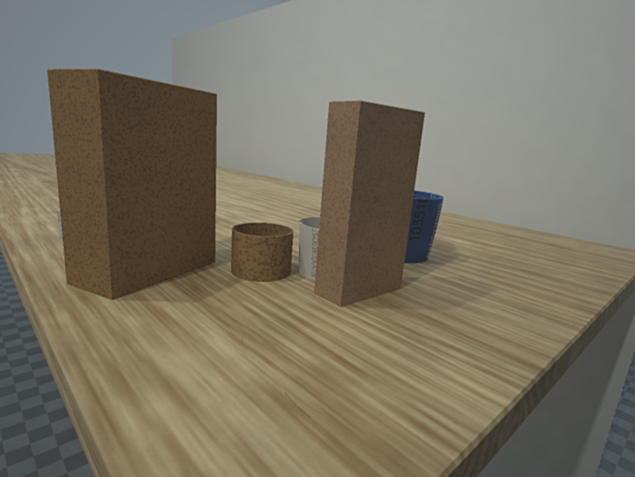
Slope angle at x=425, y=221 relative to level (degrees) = 85°
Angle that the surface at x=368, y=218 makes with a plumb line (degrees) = 0°
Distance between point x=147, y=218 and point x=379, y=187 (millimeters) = 201 mm
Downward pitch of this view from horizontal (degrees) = 14°
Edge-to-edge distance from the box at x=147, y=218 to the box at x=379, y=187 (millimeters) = 128 mm
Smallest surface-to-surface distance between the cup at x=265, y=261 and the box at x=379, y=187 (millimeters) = 44 mm
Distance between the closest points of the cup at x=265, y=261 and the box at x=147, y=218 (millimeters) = 24 mm
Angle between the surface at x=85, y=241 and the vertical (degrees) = 0°
